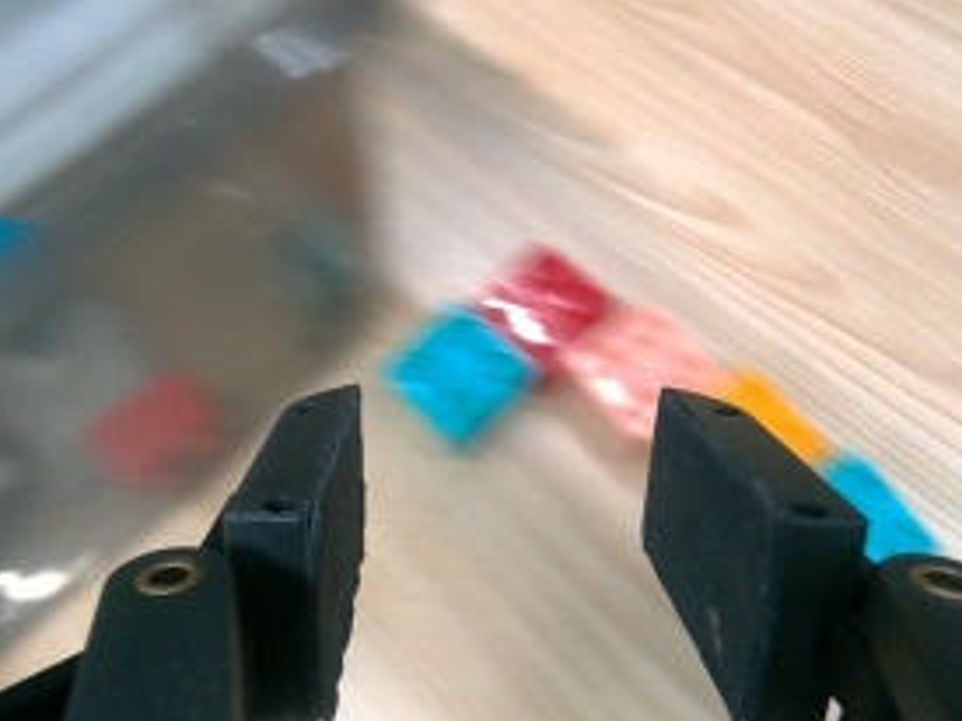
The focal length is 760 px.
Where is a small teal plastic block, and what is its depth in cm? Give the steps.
Position in the image: (463, 372)
Opposite edges: (421, 334), (503, 415)
Apparent size = √((503 - 421)² + (415 - 334)²) = 115 px
Physical size ≈ 3.4 cm
Distance = focal length · physical size / apparent size = 760 · 3.4 / 115 = 22.5 cm
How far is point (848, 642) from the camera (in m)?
0.071
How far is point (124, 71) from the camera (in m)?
0.290
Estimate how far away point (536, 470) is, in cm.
22.6
